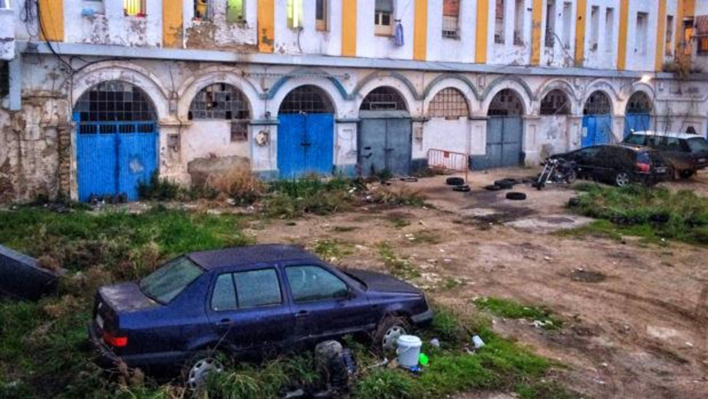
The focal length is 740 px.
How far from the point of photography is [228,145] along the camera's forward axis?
20.9 m

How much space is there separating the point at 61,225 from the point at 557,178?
15.1 meters

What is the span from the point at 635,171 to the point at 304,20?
10977 mm

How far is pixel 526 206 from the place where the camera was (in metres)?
19.6

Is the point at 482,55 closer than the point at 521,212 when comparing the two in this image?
No

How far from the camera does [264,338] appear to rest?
7789 mm

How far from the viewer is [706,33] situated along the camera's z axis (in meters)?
32.4

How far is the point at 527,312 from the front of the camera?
1061 cm

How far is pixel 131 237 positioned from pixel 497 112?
17.3m

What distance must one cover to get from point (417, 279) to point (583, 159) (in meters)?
14.0

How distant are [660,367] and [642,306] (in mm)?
2529

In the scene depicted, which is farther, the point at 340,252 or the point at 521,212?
the point at 521,212

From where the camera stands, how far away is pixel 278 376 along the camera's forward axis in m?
7.32

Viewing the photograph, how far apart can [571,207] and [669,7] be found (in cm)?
1780

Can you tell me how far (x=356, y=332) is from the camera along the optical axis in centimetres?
840

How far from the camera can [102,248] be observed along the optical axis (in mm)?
12359

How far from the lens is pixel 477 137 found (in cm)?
2656

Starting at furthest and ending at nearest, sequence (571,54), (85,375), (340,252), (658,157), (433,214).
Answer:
(571,54)
(658,157)
(433,214)
(340,252)
(85,375)

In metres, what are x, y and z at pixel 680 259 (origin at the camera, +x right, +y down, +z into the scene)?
(6.34, 1.16, 14.28)

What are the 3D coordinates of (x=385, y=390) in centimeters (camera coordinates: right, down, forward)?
(31, 193, 742)

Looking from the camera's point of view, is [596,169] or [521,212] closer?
[521,212]

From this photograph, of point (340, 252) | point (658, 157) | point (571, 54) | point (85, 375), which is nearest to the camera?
point (85, 375)

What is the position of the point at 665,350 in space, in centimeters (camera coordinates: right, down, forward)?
(404, 195, 955)
